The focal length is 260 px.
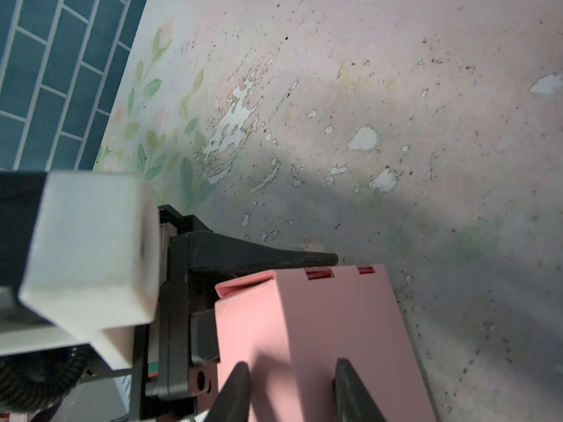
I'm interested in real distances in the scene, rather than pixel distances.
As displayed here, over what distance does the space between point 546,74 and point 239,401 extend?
0.687 feet

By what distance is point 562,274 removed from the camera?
0.401ft

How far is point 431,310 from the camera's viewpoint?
0.151 metres

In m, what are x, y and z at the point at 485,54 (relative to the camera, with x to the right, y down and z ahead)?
(0.124, -0.089, 0.158)

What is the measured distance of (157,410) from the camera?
0.355 feet

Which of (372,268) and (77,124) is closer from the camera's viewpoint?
(372,268)

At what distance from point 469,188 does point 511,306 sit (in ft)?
0.211

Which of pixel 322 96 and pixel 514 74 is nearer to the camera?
pixel 514 74

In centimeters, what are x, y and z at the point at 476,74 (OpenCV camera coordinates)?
(12.0, -7.8, 16.0)

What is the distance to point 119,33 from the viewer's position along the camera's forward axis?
20.22 inches

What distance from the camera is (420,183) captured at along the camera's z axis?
0.167 m

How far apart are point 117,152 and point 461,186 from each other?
1.627ft

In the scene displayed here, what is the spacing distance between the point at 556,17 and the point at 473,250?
12.6 cm

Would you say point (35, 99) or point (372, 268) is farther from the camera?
point (35, 99)

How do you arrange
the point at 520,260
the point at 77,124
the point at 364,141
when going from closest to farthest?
1. the point at 520,260
2. the point at 364,141
3. the point at 77,124

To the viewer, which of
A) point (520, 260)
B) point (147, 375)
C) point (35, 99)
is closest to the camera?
point (147, 375)

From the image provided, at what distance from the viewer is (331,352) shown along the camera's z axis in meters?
0.098

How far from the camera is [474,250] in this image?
0.474 ft

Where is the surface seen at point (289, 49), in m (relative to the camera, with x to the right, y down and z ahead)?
(0.008, -0.143, 0.255)

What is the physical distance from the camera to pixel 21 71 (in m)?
0.449

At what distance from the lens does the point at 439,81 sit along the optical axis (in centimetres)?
17.1

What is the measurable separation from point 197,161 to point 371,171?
0.687 ft

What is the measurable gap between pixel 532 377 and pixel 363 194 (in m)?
0.130
